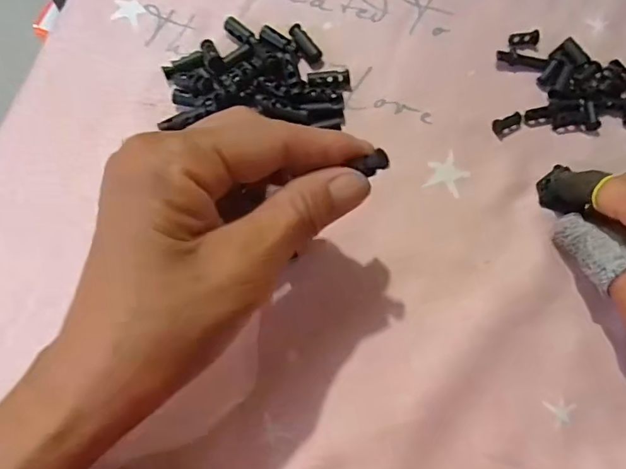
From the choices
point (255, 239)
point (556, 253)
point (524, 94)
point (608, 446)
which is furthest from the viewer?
point (524, 94)

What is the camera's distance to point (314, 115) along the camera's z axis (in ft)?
0.851

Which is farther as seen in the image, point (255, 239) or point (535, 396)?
point (535, 396)

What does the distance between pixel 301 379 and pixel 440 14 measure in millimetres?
226

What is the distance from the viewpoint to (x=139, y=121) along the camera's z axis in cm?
27.1

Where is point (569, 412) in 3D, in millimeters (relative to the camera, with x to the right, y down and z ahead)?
(120, 84, 225)

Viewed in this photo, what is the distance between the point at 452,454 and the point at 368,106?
18.6 centimetres

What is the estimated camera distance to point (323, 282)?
0.243 m

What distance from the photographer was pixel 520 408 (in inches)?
8.95

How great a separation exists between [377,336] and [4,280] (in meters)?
0.195

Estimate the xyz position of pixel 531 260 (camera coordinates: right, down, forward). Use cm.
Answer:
(11.2, 1.3, 24.7)

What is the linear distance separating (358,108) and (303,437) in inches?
6.92

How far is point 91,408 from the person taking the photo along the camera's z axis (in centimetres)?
14.7

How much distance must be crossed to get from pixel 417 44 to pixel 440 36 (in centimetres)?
1.4

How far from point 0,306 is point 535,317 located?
0.887 ft

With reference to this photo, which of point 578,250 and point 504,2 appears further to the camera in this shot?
point 504,2

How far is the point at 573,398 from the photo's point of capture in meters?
0.228

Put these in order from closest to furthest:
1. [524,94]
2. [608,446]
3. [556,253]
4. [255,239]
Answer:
[255,239], [608,446], [556,253], [524,94]

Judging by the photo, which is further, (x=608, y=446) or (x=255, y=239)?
(x=608, y=446)

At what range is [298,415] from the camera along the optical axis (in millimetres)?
225

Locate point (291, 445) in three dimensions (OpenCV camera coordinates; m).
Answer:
(-0.010, 0.097, 0.221)

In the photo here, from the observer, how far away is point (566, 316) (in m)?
0.240

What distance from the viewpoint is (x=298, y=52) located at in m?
0.282
